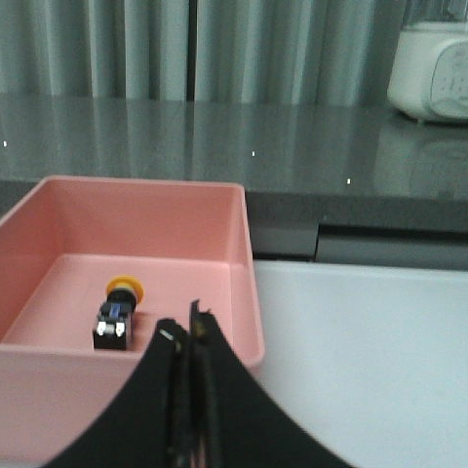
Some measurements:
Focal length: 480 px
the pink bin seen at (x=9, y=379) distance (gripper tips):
23 centimeters
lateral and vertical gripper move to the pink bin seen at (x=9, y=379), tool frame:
11 centimeters left / 13 centimeters down
